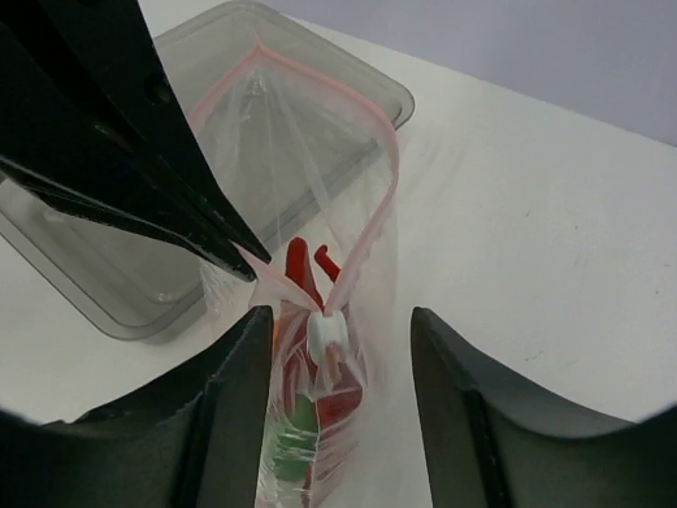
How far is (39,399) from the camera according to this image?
0.468 metres

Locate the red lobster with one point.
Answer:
(299, 266)

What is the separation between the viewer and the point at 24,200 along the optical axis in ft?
1.914

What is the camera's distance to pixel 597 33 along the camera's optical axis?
2.097 ft

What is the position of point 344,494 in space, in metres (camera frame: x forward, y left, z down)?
(0.443, -0.006, 0.210)

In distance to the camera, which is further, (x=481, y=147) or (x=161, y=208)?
(x=481, y=147)

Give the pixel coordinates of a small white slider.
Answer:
(326, 334)

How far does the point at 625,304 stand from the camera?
0.564m

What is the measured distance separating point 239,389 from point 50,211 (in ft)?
1.871

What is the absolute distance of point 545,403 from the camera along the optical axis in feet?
0.264

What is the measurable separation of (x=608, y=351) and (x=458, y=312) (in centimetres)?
16.4

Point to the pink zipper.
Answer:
(393, 165)

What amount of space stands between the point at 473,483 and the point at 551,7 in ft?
2.324

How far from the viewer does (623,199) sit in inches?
25.52

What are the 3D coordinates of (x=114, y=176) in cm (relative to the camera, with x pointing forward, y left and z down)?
(13.3, 5.8, -2.0)

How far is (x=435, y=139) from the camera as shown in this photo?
2.241 ft

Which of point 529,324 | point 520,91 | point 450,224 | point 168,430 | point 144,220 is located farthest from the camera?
point 520,91

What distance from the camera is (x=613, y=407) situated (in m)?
0.500

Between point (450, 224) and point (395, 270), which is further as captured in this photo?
point (450, 224)

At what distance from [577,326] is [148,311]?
1.489 feet
